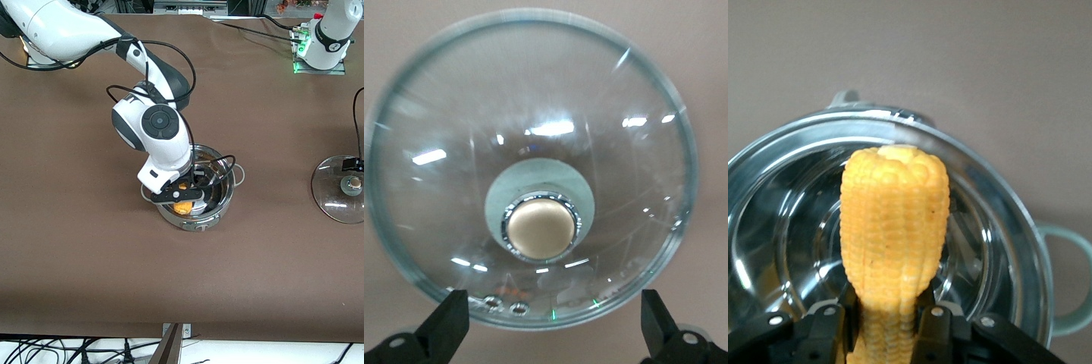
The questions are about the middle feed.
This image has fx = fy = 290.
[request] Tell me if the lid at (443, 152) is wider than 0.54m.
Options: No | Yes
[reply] No
